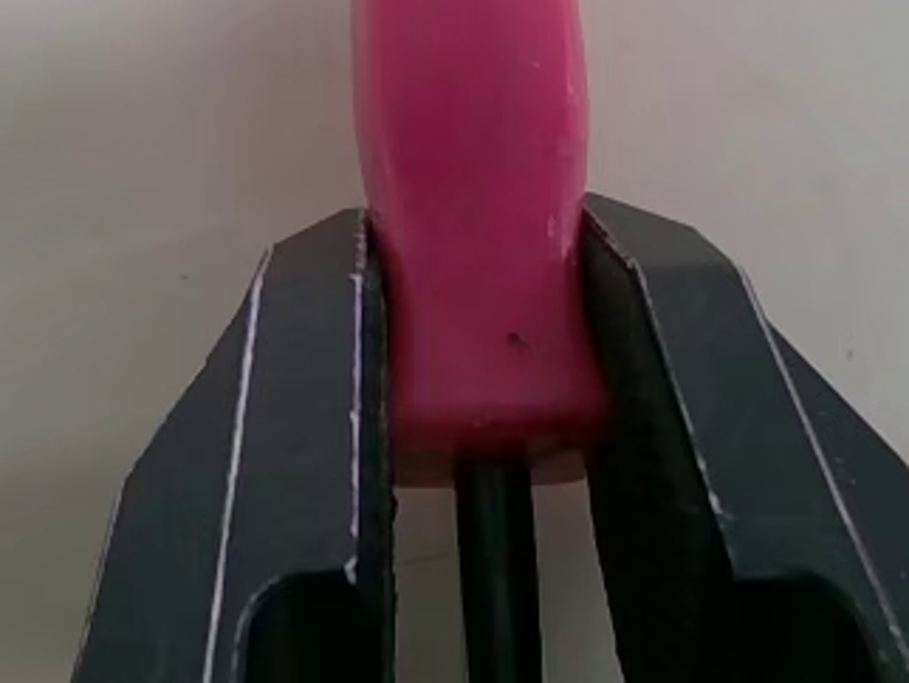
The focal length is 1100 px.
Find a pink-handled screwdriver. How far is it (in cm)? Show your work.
Pixel: (464, 4)
Edge pixels: (385, 254), (576, 238)
Size in pixels = √((576 - 385)² + (254 - 238)²) = 192 px
Real size ≈ 1.5 cm
Depth = focal length · real size / size in pixels = 1100 · 1.5 / 192 = 8.6 cm
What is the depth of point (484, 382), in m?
0.08
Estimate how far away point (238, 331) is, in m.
0.07
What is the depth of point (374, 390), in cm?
7.0
